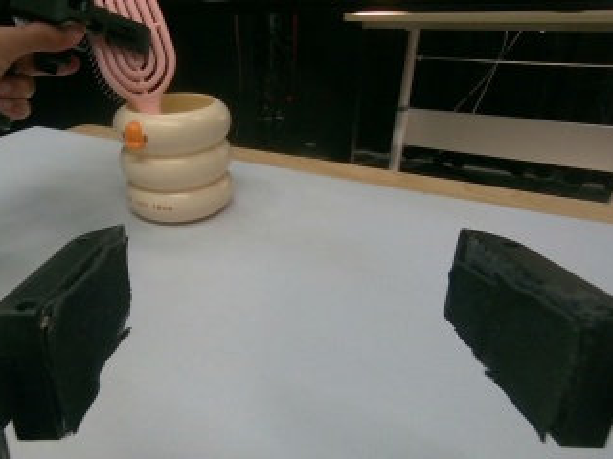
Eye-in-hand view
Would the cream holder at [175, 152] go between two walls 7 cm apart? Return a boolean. False
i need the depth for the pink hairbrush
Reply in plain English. The picture puts the pink hairbrush at a depth of 34.2 cm.
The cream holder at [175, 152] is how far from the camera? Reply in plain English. The estimated depth of the cream holder at [175, 152] from the camera is 34.0 cm.
